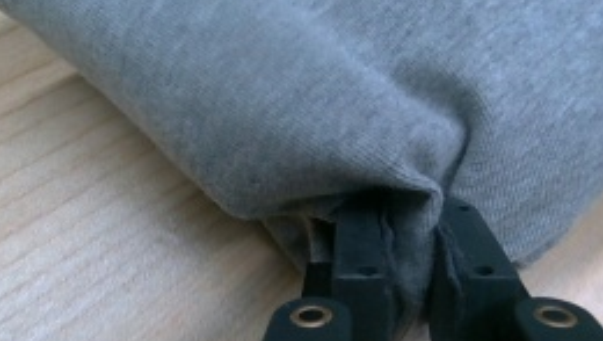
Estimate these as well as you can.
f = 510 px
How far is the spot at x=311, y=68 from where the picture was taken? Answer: It's roughly 3.4 in from the lens.
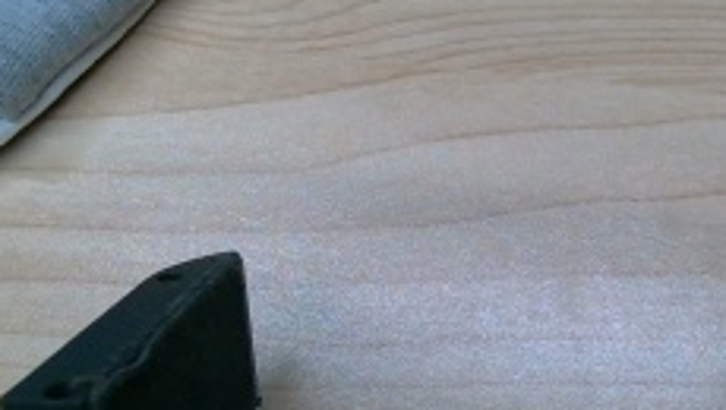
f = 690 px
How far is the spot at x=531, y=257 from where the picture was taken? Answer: It's roughly 4.2 in from the lens.
